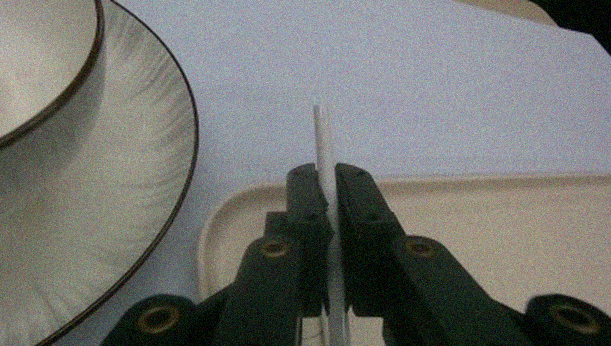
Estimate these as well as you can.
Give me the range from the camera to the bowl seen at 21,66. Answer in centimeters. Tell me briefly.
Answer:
I'd say 14.0 centimeters.
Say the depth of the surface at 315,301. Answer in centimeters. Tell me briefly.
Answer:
The camera is 7.8 centimeters from the surface at 315,301.
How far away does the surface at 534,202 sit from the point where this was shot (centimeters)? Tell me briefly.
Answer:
It's about 25.3 centimeters away.
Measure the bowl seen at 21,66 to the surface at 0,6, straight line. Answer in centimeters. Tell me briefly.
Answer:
That's roughly 2.5 centimeters.
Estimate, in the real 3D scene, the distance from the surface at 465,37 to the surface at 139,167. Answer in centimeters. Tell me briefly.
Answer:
My estimate is 34.2 centimeters.
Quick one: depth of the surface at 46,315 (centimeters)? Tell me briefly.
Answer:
Roughly 10.1 centimeters from the viewpoint.
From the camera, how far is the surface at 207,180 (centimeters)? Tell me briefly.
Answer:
Maybe 16.9 centimeters.
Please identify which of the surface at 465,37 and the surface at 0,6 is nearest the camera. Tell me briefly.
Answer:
I'd say the surface at 0,6.
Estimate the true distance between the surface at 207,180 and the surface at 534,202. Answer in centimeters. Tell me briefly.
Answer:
approx 22.6 centimeters
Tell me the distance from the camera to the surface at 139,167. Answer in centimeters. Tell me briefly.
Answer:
The depth is 14.7 centimeters.
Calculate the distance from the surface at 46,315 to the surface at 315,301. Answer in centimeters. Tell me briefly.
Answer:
They're about 8.4 centimeters apart.
